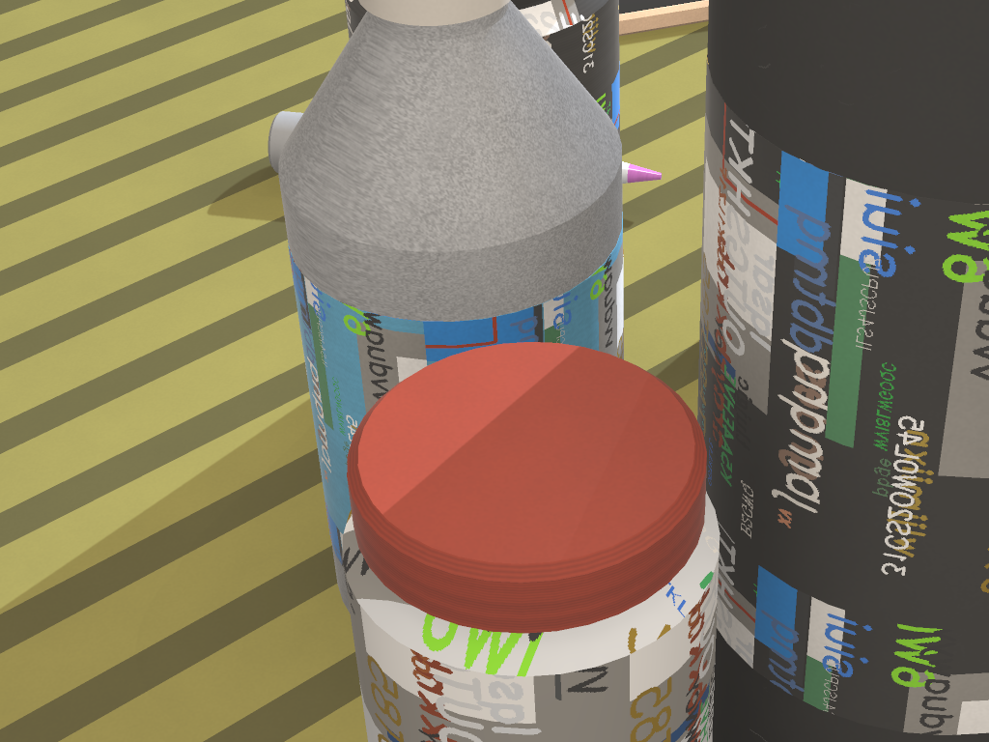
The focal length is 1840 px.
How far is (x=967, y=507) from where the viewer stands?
0.300 meters

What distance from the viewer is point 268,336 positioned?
0.505 m

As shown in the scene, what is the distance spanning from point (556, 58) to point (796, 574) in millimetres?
108

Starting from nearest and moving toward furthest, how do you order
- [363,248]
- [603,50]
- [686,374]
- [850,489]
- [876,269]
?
[876,269], [850,489], [363,248], [603,50], [686,374]

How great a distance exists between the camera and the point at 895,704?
33.2 centimetres

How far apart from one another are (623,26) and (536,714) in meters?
0.376

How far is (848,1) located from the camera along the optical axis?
0.254m

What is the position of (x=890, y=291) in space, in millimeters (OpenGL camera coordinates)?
(60, 12, -278)

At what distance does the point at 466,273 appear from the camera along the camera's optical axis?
34.0 cm

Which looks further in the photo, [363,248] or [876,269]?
[363,248]

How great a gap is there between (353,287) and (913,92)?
5.02 inches

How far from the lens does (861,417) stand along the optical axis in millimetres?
295

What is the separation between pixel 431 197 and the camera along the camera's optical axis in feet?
1.102

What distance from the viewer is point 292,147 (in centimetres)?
35.8

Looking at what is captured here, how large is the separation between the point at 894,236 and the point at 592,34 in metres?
0.149

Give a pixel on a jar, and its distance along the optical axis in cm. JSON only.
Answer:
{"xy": [532, 554], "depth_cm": 27.9}

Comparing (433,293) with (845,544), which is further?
(433,293)

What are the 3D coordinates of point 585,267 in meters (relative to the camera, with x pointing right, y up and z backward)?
(0.018, 0.020, -0.353)
